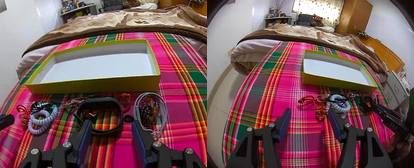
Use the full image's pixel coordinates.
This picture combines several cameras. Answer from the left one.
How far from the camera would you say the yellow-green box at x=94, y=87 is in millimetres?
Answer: Its depth is about 180 millimeters.
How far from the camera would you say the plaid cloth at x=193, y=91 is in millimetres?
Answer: Its depth is about 145 millimeters.
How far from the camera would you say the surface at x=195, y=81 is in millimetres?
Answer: Its depth is about 158 millimeters.
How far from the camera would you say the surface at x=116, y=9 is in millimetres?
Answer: Its depth is about 1974 millimeters.
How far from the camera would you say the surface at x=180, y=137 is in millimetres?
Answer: Its depth is about 103 millimeters.
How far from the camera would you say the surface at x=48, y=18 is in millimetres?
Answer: Its depth is about 1699 millimeters.
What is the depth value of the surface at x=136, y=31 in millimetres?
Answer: The surface at x=136, y=31 sits about 488 millimeters away.
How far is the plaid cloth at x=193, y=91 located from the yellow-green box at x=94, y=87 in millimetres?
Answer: Estimated: 172 millimeters.
